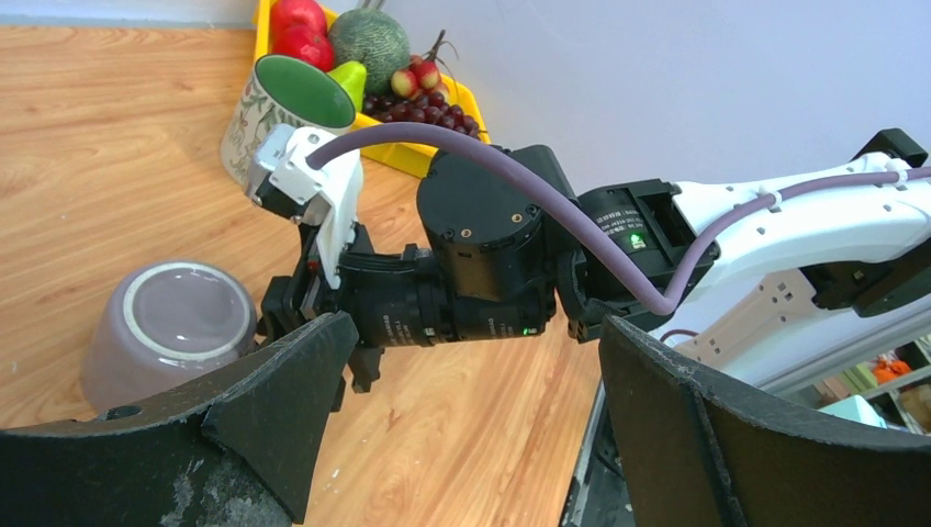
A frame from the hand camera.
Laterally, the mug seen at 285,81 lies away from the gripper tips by 18.8 cm to the left.
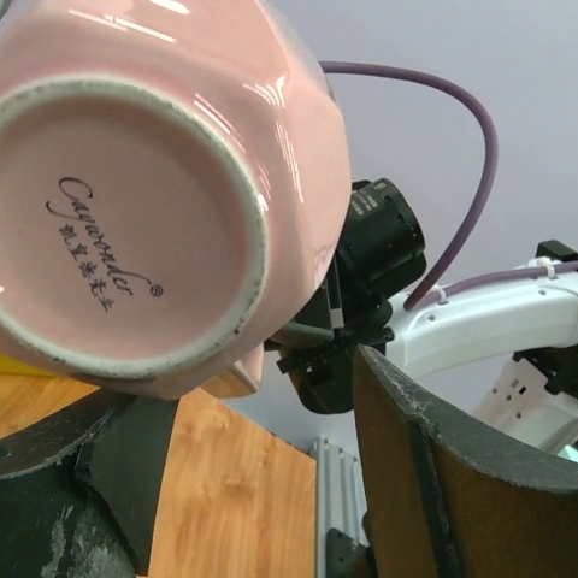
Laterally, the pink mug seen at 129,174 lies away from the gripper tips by 1.8 cm to the left.
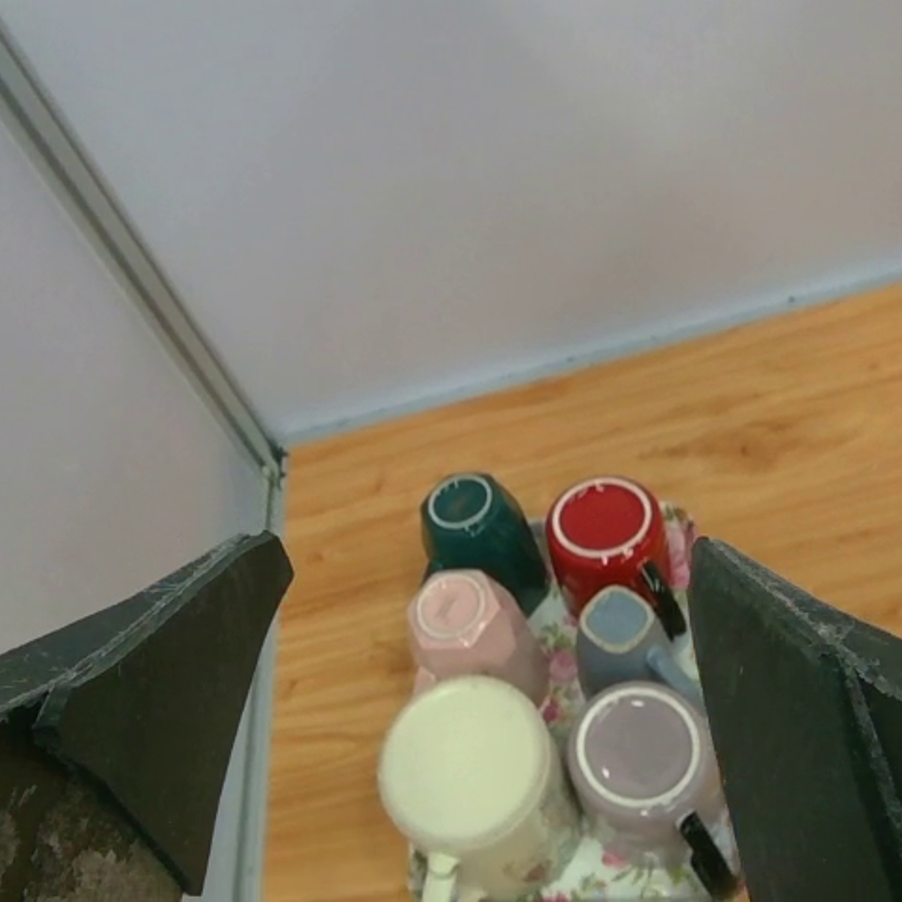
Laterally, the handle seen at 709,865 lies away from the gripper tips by 12.5 cm to the right.
